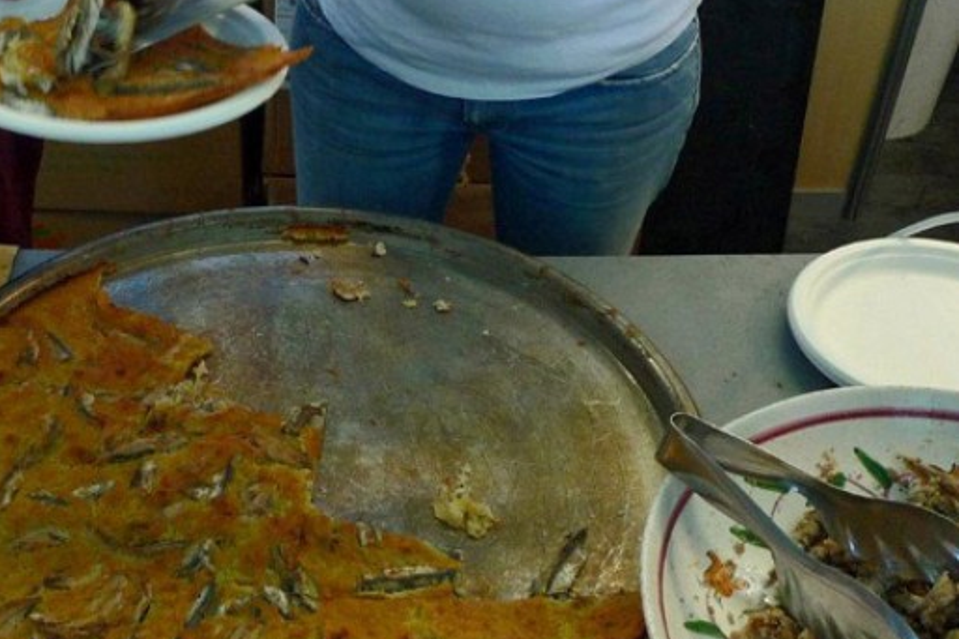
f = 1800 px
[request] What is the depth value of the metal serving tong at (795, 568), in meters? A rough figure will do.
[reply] 1.03
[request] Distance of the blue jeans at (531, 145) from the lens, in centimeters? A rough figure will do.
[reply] 142
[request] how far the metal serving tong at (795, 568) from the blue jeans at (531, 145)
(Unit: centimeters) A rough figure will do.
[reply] 50
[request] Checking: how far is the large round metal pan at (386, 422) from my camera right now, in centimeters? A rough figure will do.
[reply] 125
